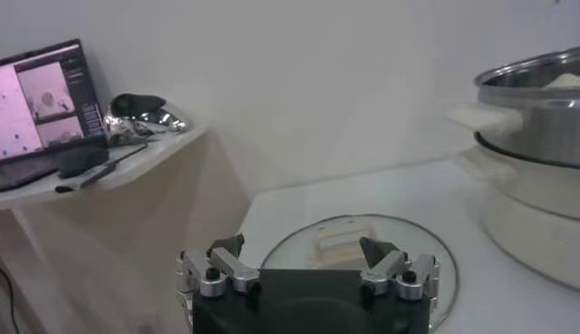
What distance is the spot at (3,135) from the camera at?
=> 72.5 centimetres.
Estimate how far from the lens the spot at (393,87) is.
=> 66.2 centimetres.
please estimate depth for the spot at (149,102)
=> 64.7 centimetres.
